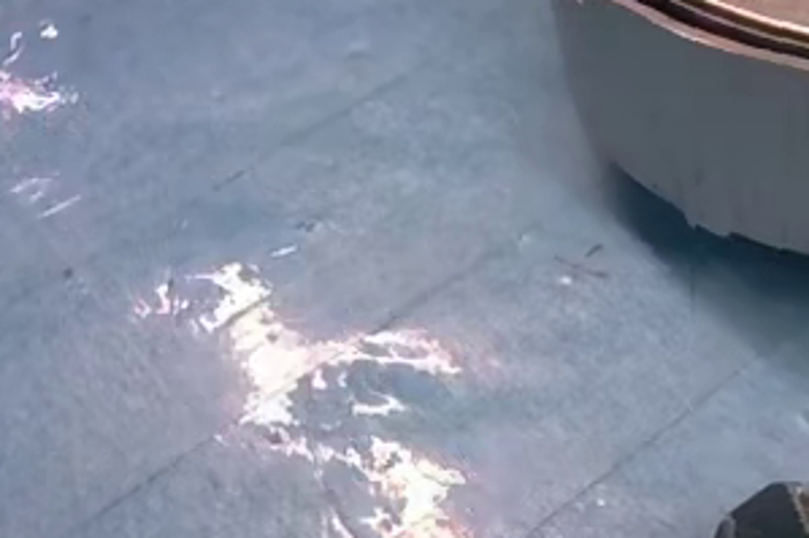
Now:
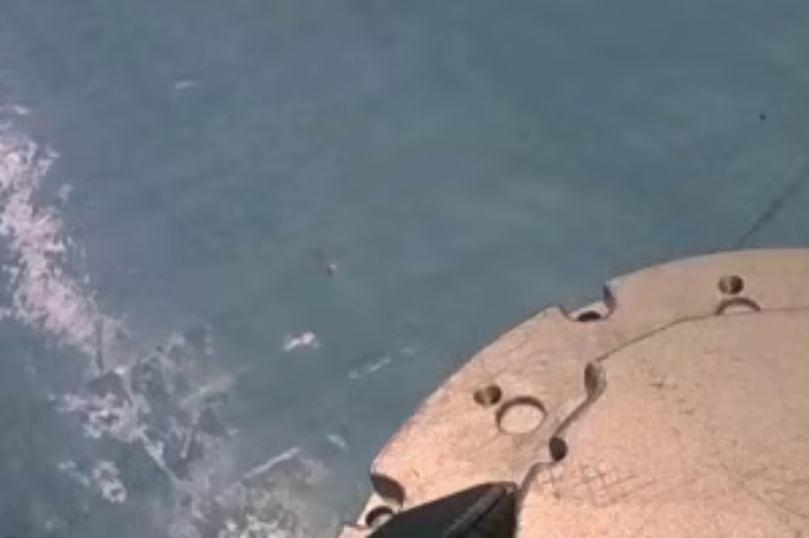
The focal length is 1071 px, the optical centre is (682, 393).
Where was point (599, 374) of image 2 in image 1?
out of view
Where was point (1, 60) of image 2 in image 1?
out of view
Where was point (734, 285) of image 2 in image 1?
out of view
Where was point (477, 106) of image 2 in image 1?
out of view
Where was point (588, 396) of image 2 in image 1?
out of view
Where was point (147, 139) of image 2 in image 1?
out of view
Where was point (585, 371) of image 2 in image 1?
out of view
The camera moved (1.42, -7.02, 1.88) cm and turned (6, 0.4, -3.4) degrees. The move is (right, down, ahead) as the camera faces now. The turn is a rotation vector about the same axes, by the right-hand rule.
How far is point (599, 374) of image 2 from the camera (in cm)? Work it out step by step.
In image 1: out of view, so can't triangulate
Estimated depth ≈ 11.2 cm
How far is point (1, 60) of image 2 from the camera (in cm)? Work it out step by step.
In image 1: out of view, so can't triangulate
Estimated depth ≈ 22.3 cm
